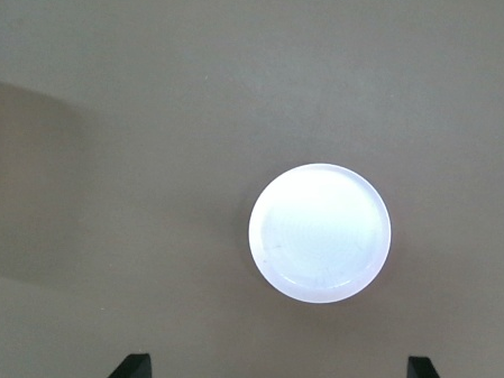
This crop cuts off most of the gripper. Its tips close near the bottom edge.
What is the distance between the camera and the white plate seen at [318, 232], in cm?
57.6
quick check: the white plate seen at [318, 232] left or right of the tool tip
right
